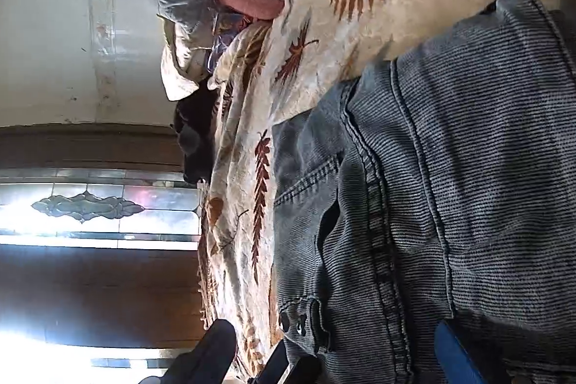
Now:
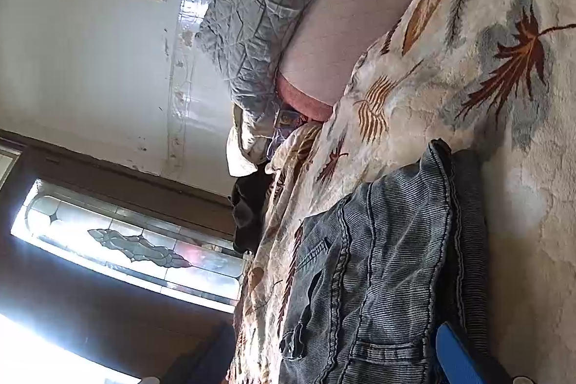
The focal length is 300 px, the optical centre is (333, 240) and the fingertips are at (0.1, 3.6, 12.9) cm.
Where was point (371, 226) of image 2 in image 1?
[411, 133]
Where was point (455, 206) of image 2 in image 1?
out of view
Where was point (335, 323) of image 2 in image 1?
[393, 309]
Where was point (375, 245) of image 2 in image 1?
[430, 170]
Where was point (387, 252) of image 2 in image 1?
[466, 186]
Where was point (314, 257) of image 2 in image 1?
[314, 184]
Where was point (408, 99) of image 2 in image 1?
out of view
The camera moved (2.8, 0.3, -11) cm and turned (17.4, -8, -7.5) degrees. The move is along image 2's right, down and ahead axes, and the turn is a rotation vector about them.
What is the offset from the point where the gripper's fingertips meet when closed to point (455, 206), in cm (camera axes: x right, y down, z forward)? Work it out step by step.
Same point in image 1: out of view, so can't triangulate
Depth ≈ 17.2 cm
Right of the camera ≈ 7.4 cm
Down from the camera ≈ -2.1 cm
Offset = (right, down, depth) - fingertips = (7.4, -2.1, 17.2) - (0.1, 3.6, 12.9) = (7.3, -5.7, 4.3) cm
Between the fingers? no
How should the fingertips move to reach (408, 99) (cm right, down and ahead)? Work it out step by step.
Same point in image 1: out of view, so can't triangulate
Depth ≈ 26.6 cm
Right of the camera ≈ 7.4 cm
Down from the camera ≈ -14.0 cm
Offset = (right, down, depth) - fingertips = (7.4, -14.0, 26.6) - (0.1, 3.6, 12.9) = (7.3, -17.6, 13.7) cm
Between the fingers? no
